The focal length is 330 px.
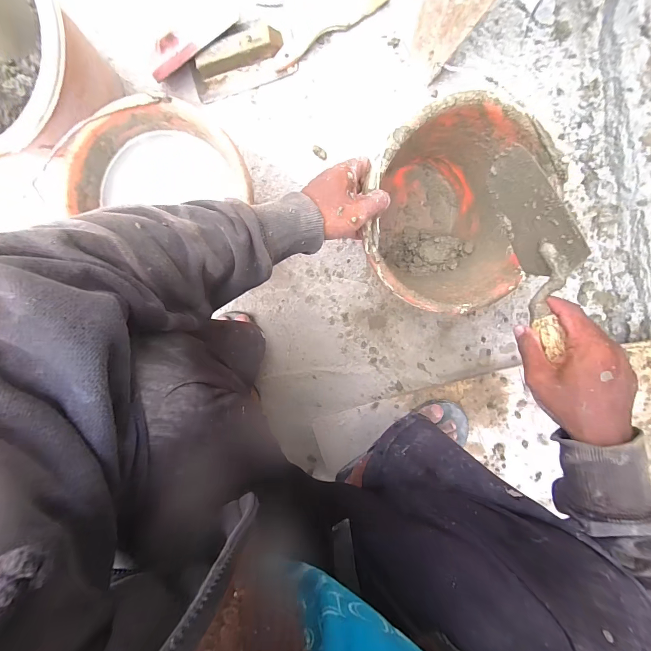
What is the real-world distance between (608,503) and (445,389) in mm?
303

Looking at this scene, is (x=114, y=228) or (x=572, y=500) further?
(x=572, y=500)

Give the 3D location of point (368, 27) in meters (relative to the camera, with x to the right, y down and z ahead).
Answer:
(0.066, -0.456, 0.498)

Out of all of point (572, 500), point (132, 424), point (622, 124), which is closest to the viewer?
point (132, 424)

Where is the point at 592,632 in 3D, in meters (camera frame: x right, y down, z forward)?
(0.149, 0.172, 0.183)

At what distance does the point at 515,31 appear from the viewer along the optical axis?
1.596ft

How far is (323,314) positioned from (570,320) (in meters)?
0.350

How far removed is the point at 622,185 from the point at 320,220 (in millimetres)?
489

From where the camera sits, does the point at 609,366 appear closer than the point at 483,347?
Yes

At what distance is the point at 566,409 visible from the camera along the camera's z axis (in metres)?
0.293

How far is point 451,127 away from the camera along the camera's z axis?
15.44 inches

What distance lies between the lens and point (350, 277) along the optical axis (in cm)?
55.9

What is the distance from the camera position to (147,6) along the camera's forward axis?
1.673 ft

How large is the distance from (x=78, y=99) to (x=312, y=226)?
38.5cm

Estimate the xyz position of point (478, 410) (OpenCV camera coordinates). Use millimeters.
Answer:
(266, 148, 565)

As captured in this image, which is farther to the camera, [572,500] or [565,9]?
[565,9]

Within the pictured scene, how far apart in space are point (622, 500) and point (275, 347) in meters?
0.473

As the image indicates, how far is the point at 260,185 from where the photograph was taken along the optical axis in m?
0.538

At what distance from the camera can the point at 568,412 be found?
291 mm

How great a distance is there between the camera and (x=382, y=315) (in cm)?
56.7

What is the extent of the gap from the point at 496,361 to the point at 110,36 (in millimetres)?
823

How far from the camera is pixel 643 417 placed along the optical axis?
513mm

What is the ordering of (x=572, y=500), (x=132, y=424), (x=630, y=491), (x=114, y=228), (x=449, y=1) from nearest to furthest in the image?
(x=132, y=424)
(x=114, y=228)
(x=630, y=491)
(x=572, y=500)
(x=449, y=1)
